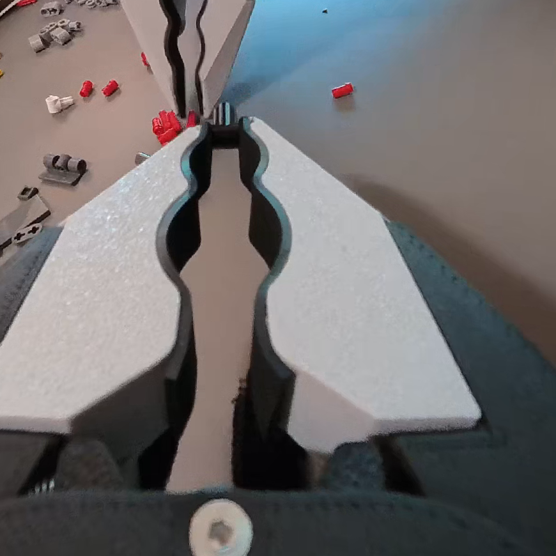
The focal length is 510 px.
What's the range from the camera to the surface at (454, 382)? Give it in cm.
About 7.4 centimeters.
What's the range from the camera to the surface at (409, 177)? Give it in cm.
About 22.1 centimeters.
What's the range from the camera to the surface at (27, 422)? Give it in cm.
About 6.5 centimeters.
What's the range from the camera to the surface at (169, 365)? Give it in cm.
About 7.3 centimeters.
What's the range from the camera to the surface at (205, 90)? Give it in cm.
About 24.3 centimeters.
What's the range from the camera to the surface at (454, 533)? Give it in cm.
About 5.7 centimeters.
